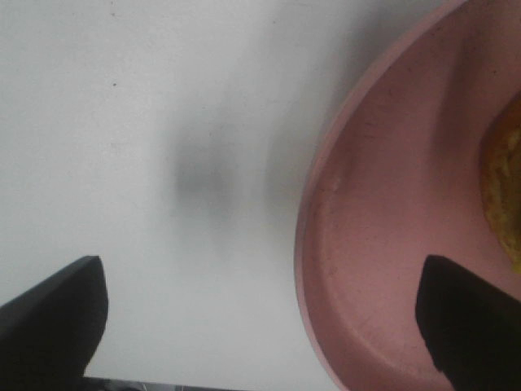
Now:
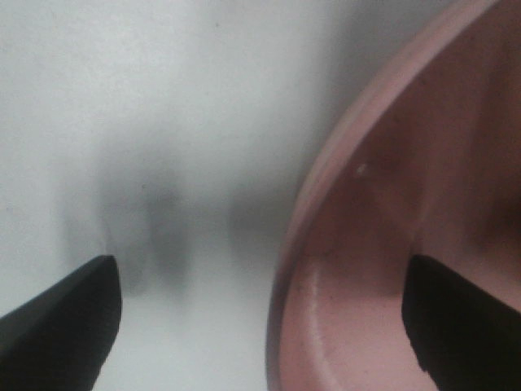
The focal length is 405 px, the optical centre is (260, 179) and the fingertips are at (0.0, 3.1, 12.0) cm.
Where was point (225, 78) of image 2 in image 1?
[275, 59]
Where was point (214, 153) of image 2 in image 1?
[262, 112]
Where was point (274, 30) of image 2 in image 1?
[312, 27]
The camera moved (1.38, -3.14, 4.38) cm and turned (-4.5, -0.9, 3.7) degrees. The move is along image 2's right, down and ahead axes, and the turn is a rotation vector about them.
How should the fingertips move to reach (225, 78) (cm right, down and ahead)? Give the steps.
Match in image 1: (275, 59)
Lens distortion: small
Corrected for the turn = (275, 59) rotated by (4.5, 0.9, -3.7) degrees = (273, 22)
Disparity in y = 22 - 78 = -56 px
Pixels from centre = 22 - 179 = -157 px
Depth = (focal length * move down - pixels from centre * move ahead) / disparity = (405 * (-3.14) - (-157) * 4.38) / (-56) = (-1271.7 - (-687.66)) / (-56) = -584.04 / (-56) = 10.4 cm
Right of the camera = (x - centre x) * depth / focal length = (225 - 260) * 10.4 / 405 = -0.9 cm
Down from the camera = (y - centre y) * depth / focal length = (78 - 179) * 10.4 / 405 = -2.6 cm
From the fingertips = (right, down, depth) - fingertips = (-0.9, -2.6, 10.4) - (0.0, 3.1, 12.0) = (-0.9, -5.7, -1.6) cm
Would closing now pinch that exact spot? no
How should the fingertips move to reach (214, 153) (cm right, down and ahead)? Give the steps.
Match in image 1: (262, 112)
Lens distortion: small
Corrected for the turn = (262, 112) rotated by (4.5, 0.9, -3.7) degrees = (263, 79)
Disparity in y = 79 - 153 = -74 px
Pixels from centre = 79 - 179 = -100 px
Depth = (focal length * move down - pixels from centre * move ahead) / disparity = (405 * (-3.14) - (-100) * 4.38) / (-74) = (-1271.7 - (-438)) / (-74) = -833.7 / (-74) = 11.3 cm
Right of the camera = (x - centre x) * depth / focal length = (214 - 260) * 11.3 / 405 = -1.3 cm
Down from the camera = (y - centre y) * depth / focal length = (153 - 179) * 11.3 / 405 = -0.7 cm
From the fingertips = (right, down, depth) - fingertips = (-1.3, -0.7, 11.3) - (0.0, 3.1, 12.0) = (-1.3, -3.8, -0.7) cm
Would closing now pinch that exact spot? no
